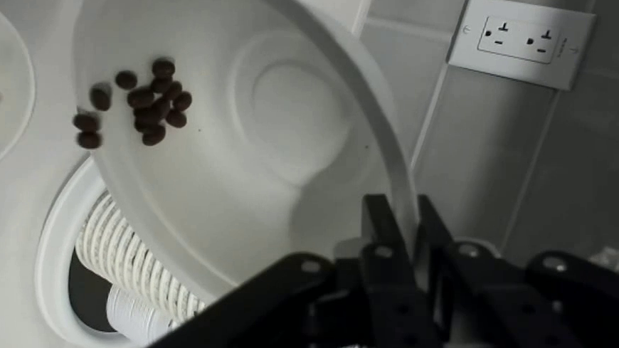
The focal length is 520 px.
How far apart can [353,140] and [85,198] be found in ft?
0.956

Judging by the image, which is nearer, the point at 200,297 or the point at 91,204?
the point at 200,297

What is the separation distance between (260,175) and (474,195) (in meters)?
0.336

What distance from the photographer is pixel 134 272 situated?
0.404 m

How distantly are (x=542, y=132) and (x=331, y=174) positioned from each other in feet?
1.100

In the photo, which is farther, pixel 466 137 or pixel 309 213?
pixel 466 137

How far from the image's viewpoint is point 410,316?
97mm

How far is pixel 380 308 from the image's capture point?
0.324 ft

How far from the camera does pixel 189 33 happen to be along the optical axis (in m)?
0.194

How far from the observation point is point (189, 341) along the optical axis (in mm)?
96

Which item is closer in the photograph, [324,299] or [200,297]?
[324,299]

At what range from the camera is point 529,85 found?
0.481 meters

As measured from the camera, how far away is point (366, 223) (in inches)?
6.03

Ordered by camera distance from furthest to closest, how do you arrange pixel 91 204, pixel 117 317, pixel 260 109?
pixel 117 317
pixel 91 204
pixel 260 109

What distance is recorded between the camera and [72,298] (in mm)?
438

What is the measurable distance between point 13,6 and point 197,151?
196mm

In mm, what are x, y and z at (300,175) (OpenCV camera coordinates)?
(-4, 1, 228)

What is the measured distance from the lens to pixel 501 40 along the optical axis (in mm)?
487

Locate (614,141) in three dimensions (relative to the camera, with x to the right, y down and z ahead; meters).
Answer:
(0.264, -0.029, 0.455)

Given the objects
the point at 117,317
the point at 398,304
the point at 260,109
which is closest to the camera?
the point at 398,304

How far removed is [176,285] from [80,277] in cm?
10.5

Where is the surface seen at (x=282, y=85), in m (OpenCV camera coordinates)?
(-0.011, -0.036, 0.208)

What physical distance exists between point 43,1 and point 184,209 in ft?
0.691
